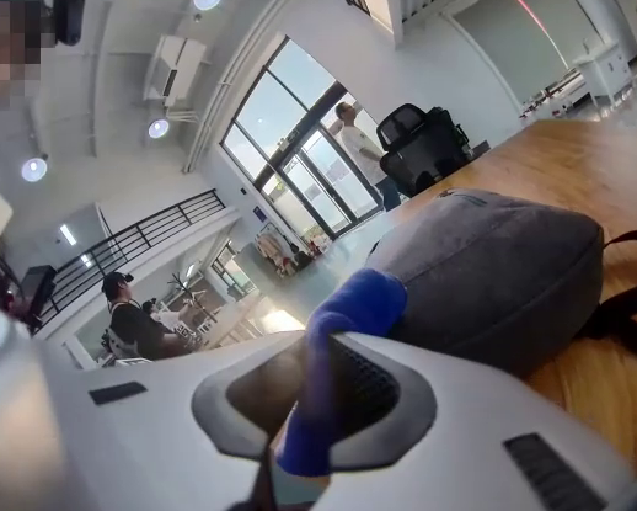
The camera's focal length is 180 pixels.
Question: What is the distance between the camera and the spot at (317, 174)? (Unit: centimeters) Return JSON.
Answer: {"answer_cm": 423.8}

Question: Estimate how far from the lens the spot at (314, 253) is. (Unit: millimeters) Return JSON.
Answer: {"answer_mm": 5012}

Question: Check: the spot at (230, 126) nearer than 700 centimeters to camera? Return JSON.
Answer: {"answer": true}

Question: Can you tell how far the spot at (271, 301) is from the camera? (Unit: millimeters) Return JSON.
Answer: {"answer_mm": 4430}

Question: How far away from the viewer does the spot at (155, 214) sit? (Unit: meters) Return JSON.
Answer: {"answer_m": 3.886}

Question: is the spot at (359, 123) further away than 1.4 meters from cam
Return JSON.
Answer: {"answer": true}

